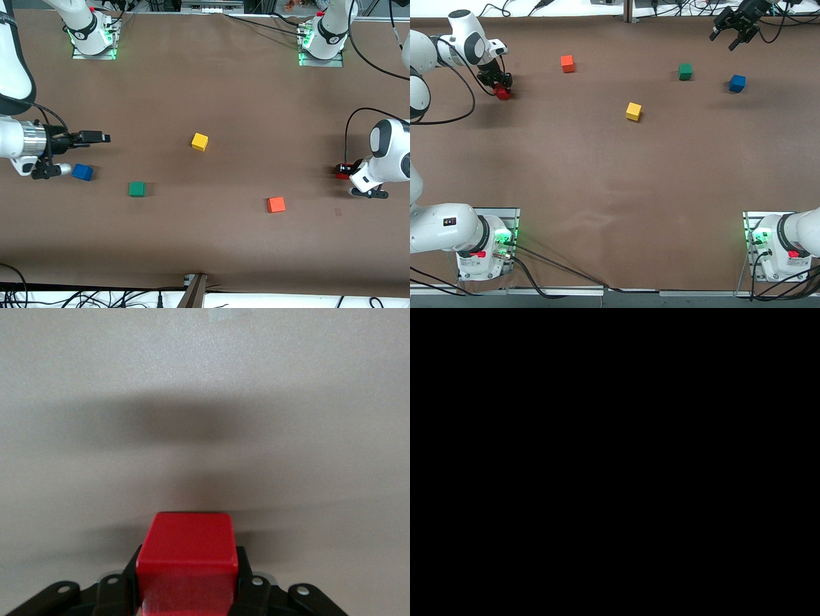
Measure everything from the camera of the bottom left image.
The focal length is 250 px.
Tell me how far into the scene the red block at pixel column 189, row 549 sits, measured from the camera. I need it in metres. Roughly is fine. Return JSON. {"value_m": 0.13}
Find the real distance, not the image one, between the red block at pixel column 189, row 549 and pixel column 272, row 386. I need it in metres. Roughly is fine. Return JSON. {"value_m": 0.10}
is the camera less than 0.3 metres away from pixel column 162, row 493
Return JSON. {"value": true}
Next, the distance between pixel column 343, row 593 and pixel column 248, row 580. I need it in metres. Roughly is fine. Return JSON. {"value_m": 0.12}
What is the depth value of pixel column 202, row 334, in metres? Roughly is fine. Return JSON. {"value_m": 0.13}
Checking: how far is pixel column 343, row 593 from my camera right now, in metres? Roughly is fine. Return JSON. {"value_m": 0.19}
Pixel column 248, row 580 — depth, in metres? Roughly is fine. Return JSON. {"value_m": 0.12}
Does the camera see pixel column 272, row 386 at a greater distance than pixel column 162, row 569? Return JSON. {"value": true}
